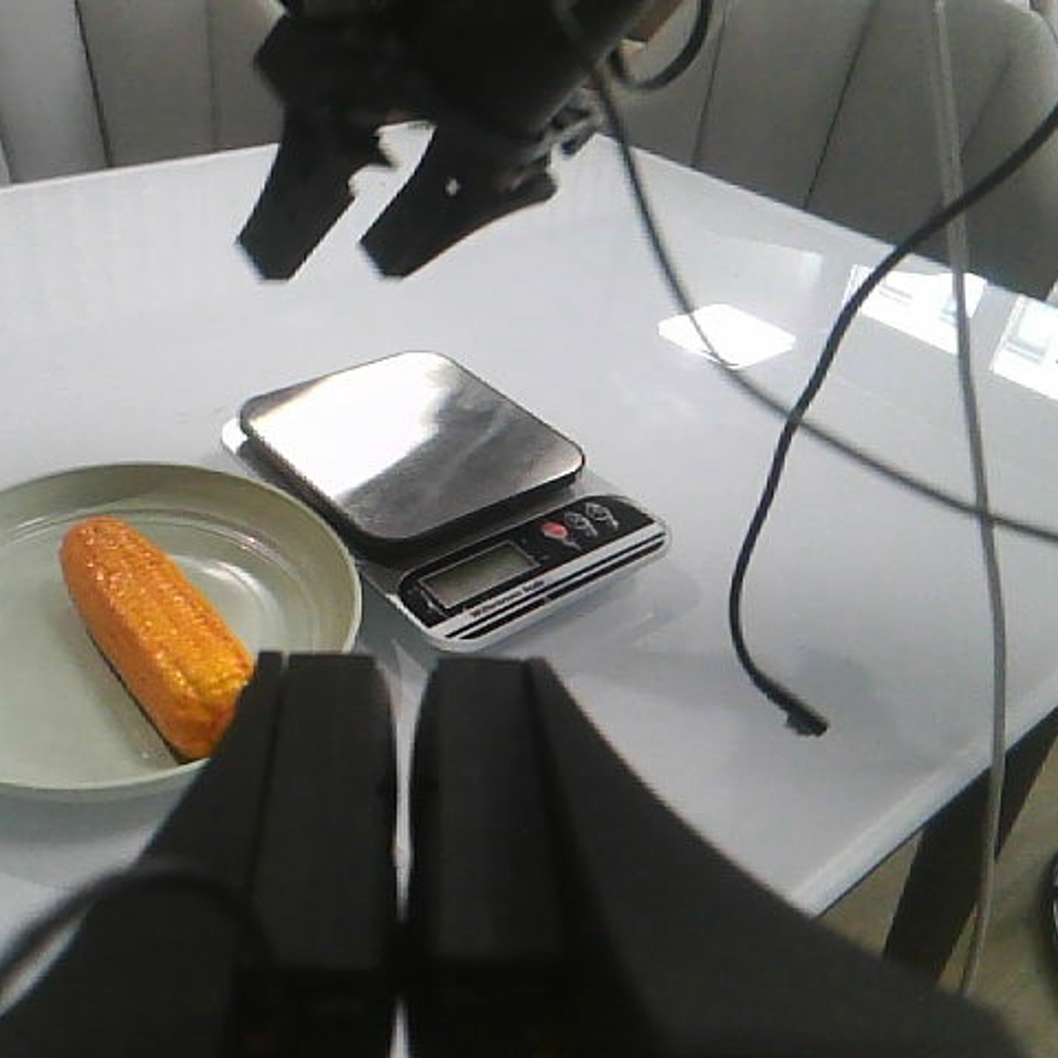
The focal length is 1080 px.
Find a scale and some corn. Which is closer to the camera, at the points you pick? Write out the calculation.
Scale: at (470, 512), depth ≈ 49.7 cm
Corn: at (162, 633), depth ≈ 40.5 cm
Compare the depths: 40.5 < 49.7
Closer to the camera: corn
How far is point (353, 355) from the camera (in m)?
0.695
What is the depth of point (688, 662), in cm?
48.1
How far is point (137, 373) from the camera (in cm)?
65.9
